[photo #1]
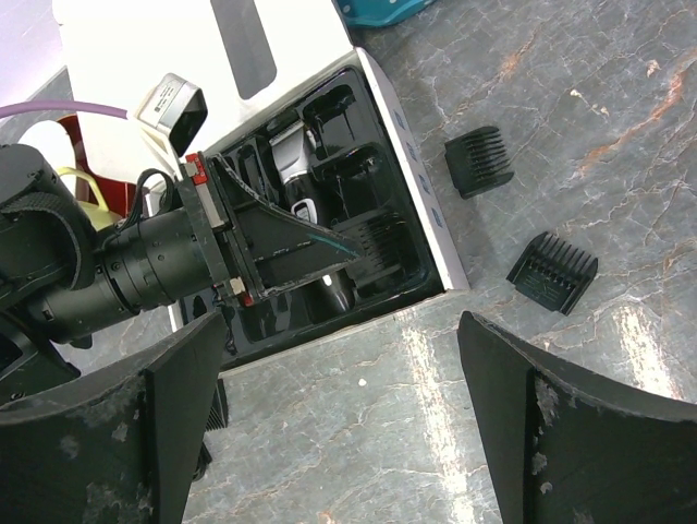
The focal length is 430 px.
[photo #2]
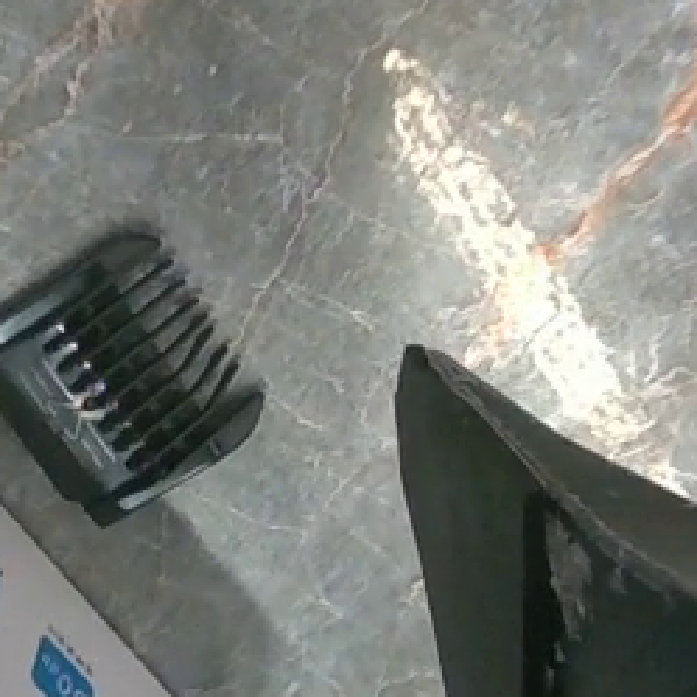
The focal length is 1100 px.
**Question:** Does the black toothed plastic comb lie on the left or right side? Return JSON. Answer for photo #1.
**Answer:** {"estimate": "right"}

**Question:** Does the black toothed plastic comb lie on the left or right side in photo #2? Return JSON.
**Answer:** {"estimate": "left"}

